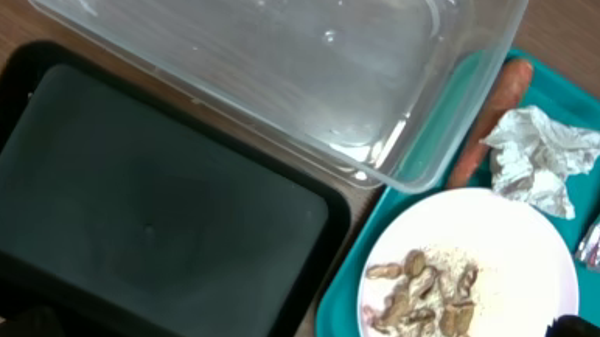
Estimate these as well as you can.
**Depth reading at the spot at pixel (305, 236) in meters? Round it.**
0.41 m

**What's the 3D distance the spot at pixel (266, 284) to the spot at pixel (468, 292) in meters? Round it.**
0.16 m

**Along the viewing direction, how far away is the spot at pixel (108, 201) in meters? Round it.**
0.39 m

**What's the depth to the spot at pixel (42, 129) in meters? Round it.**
0.38 m

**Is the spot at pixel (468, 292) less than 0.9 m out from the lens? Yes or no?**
yes

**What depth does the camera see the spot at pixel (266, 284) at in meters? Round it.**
0.40 m

